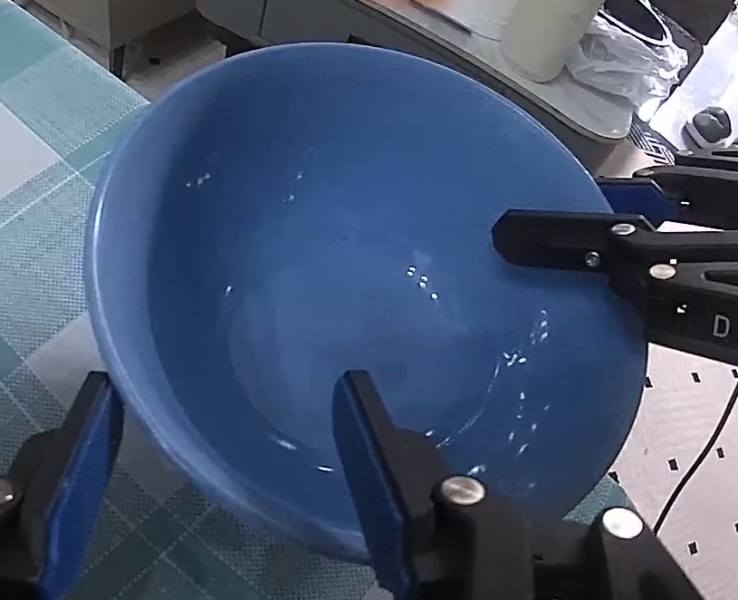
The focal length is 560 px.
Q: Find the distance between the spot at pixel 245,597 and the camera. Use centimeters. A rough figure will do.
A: 17 centimetres from the camera.
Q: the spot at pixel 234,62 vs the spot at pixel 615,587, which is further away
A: The spot at pixel 234,62, by depth.
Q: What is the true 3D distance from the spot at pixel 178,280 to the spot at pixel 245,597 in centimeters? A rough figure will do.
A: Around 11 centimetres, point to point.
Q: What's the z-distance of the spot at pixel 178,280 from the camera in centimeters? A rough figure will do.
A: I'd say 16 centimetres.
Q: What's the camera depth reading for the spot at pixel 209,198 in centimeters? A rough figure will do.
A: Its depth is about 17 centimetres.
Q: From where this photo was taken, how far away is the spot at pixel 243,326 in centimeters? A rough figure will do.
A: 18 centimetres, roughly.
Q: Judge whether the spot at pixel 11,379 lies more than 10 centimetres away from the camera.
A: yes
